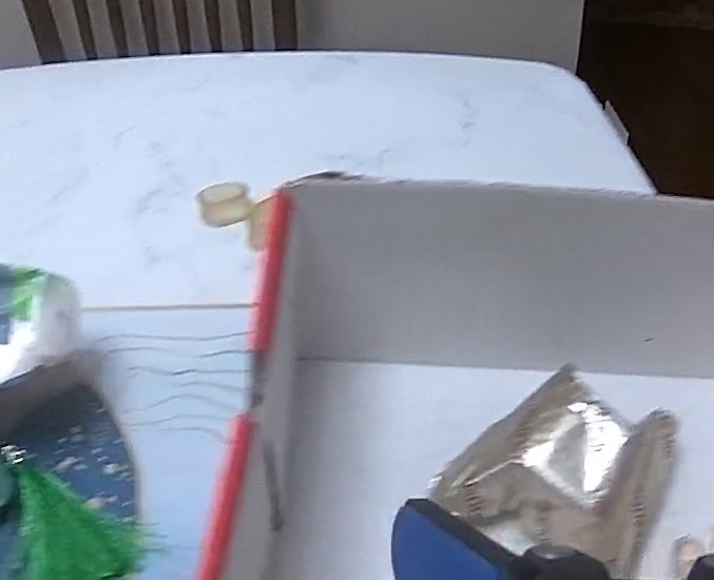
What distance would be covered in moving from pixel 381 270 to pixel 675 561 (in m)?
0.191

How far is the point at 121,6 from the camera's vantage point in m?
1.223

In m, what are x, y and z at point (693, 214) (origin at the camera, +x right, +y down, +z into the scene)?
(0.154, -0.034, 0.332)

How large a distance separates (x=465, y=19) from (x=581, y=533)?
120.5 cm

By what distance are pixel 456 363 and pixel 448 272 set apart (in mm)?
60

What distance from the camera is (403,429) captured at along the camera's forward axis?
0.375 m

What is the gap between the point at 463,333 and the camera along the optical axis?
0.388m

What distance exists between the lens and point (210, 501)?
34.5 centimetres

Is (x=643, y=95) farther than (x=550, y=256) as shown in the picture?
Yes

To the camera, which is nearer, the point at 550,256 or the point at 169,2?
the point at 550,256

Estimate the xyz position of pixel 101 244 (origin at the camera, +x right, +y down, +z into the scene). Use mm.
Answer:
(-158, -30, 472)

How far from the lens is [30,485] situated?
336 mm

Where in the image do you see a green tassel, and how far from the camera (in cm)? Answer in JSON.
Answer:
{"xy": [76, 538], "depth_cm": 32.2}

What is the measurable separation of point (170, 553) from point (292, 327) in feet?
0.395

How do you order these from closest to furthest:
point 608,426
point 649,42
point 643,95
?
1. point 608,426
2. point 643,95
3. point 649,42

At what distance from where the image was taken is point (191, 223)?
0.486 meters

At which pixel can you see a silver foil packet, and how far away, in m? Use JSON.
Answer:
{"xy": [551, 459], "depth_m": 0.319}

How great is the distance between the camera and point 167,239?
1.557 ft

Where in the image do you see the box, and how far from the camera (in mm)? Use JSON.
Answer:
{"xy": [550, 308], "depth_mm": 374}

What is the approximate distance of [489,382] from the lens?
397 mm
